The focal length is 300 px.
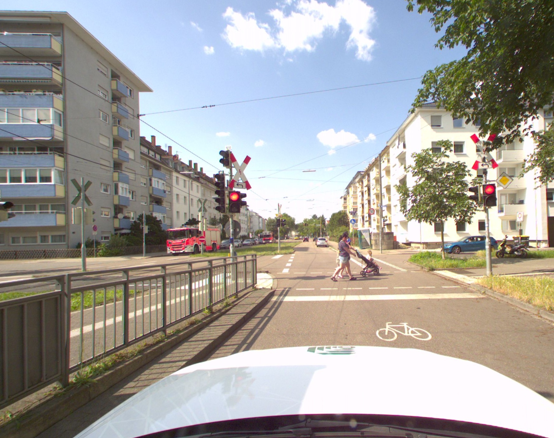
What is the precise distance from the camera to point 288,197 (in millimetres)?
31108

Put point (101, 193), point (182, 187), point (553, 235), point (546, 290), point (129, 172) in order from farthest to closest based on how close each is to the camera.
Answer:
1. point (182, 187)
2. point (129, 172)
3. point (101, 193)
4. point (553, 235)
5. point (546, 290)

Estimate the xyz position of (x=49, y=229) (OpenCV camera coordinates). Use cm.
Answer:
(-2125, 111, 3265)

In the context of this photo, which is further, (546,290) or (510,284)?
(510,284)

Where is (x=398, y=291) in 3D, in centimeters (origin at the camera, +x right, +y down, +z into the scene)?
(319, 187, 721)

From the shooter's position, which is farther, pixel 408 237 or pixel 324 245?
pixel 324 245

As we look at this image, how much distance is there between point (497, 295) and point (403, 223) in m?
32.8

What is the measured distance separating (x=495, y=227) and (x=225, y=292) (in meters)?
32.2

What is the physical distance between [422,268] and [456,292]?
6079mm

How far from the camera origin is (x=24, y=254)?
3276 cm

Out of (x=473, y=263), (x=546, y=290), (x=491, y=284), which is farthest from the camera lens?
(x=473, y=263)

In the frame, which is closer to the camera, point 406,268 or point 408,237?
point 406,268

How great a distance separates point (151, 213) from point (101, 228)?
43.5 feet

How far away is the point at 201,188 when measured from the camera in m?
71.5

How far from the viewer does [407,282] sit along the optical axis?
8456mm

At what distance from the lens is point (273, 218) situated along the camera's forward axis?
90.5 ft

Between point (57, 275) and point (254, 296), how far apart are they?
14.8 ft

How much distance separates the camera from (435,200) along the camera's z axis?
13620 mm

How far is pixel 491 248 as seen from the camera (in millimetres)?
20464

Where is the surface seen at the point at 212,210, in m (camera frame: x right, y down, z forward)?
(-15.25, -1.98, 78.25)

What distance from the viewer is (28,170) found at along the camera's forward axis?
31904 millimetres

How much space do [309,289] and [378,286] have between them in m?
1.98

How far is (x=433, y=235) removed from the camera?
28521 mm
